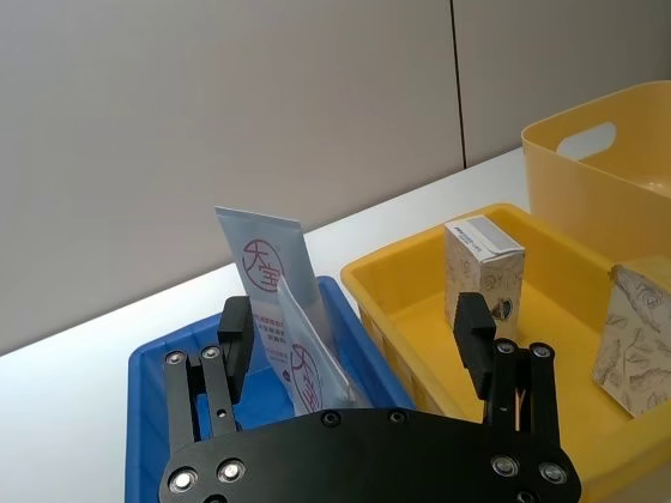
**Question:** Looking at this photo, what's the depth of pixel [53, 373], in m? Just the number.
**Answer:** 0.482

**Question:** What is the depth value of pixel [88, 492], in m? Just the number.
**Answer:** 0.363

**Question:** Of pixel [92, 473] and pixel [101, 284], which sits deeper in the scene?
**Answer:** pixel [101, 284]

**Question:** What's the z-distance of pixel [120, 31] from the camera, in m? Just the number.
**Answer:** 0.431

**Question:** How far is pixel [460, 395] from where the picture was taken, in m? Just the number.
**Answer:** 0.358

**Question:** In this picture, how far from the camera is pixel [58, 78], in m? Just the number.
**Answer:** 0.429

